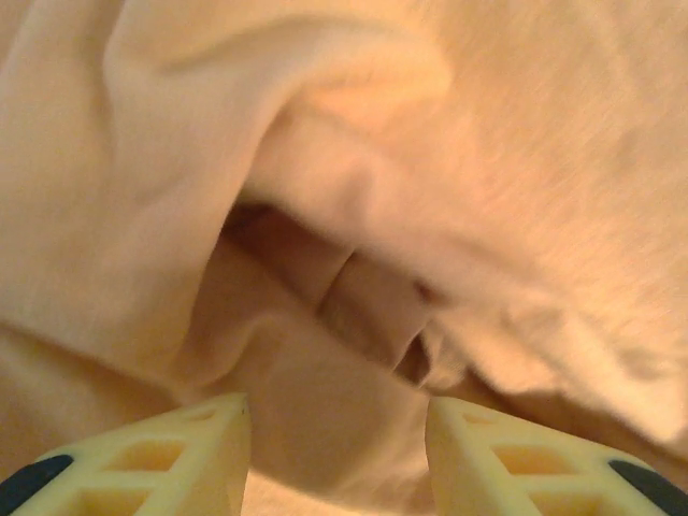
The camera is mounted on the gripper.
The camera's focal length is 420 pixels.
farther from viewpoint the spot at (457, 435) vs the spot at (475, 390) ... The spot at (475, 390).
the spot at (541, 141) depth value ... 11.8 cm.
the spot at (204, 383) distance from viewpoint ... 10.0 cm.
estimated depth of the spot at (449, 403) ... 8.5 cm.
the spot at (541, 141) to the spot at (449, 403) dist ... 7.8 cm.
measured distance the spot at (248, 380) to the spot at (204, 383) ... 1.1 cm.
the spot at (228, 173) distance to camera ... 8.7 cm.
